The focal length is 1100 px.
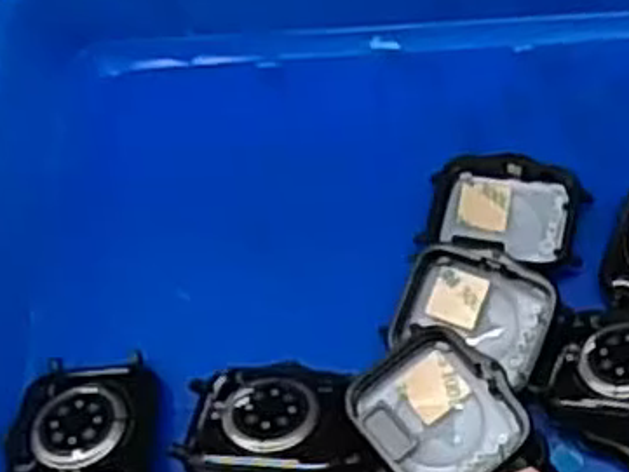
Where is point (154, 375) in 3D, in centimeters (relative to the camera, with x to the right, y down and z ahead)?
(-4.3, 3.9, 31.5)

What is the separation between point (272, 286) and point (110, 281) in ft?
0.151

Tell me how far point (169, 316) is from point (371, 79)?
10.4 cm

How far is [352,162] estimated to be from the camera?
0.358m

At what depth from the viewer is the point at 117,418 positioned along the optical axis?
0.298 meters

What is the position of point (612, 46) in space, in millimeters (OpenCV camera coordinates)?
(99, -64, 360)

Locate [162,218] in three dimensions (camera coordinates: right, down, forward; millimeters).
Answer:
(-44, -5, 349)

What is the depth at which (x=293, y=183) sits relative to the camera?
14.05 inches

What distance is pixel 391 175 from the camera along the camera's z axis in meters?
0.353

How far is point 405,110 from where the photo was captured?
36.3 centimetres

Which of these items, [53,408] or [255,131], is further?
[255,131]

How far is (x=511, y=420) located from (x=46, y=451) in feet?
0.390

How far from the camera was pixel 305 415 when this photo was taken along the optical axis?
0.286 meters

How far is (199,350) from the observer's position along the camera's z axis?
1.065 feet

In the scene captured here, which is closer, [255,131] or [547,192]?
[547,192]

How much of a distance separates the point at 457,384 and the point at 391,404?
1.8 centimetres

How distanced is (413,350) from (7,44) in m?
0.159

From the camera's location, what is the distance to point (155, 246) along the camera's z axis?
0.344 meters

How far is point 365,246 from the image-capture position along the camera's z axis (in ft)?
1.143

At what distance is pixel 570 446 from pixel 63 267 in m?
0.155
